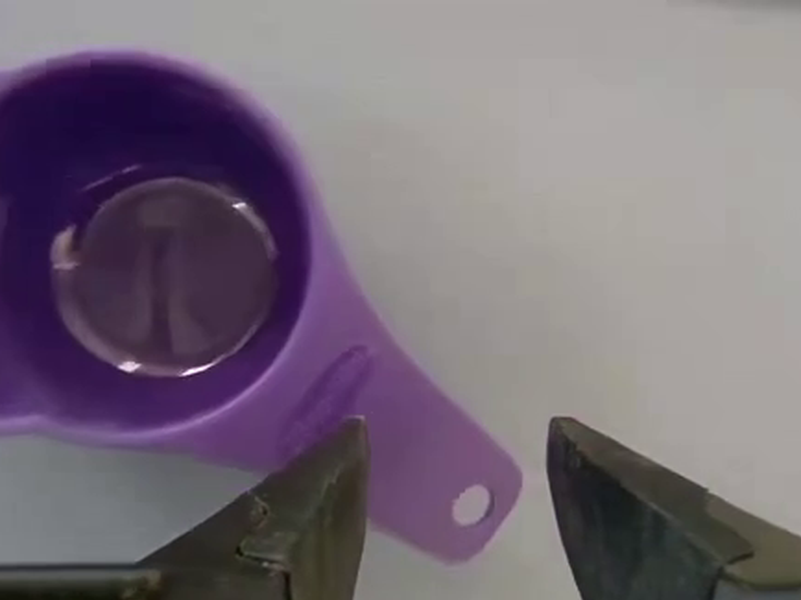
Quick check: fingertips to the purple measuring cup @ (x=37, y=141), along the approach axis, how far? 3.5 cm
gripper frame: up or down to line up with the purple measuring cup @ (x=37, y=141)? up
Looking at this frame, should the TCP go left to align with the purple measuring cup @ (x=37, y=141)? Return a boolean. true
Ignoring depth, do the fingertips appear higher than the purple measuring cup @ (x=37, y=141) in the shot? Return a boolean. false
